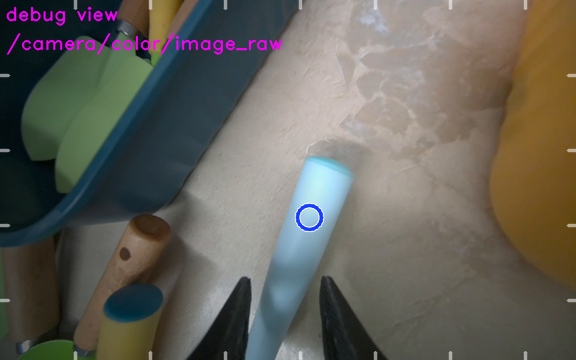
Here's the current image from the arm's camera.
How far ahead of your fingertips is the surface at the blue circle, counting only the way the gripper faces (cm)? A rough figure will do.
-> 2 cm
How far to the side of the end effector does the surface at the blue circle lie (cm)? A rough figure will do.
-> right 1 cm
